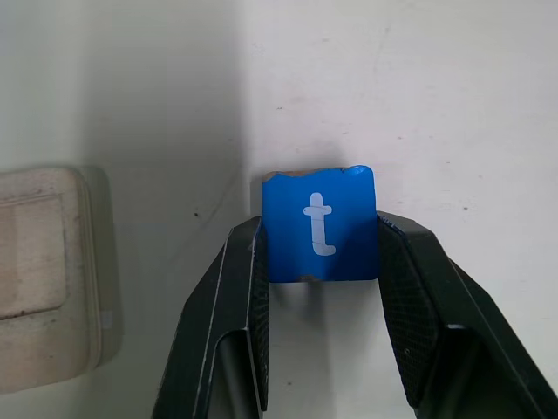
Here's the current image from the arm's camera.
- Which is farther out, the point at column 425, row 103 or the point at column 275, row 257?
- the point at column 425, row 103
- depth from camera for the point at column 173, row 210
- about 0.113 m
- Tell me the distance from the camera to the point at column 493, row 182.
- about 0.118 m
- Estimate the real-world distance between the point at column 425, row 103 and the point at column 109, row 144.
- about 0.112 m
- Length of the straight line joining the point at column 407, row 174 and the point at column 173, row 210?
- about 0.079 m
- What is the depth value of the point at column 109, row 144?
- about 0.117 m
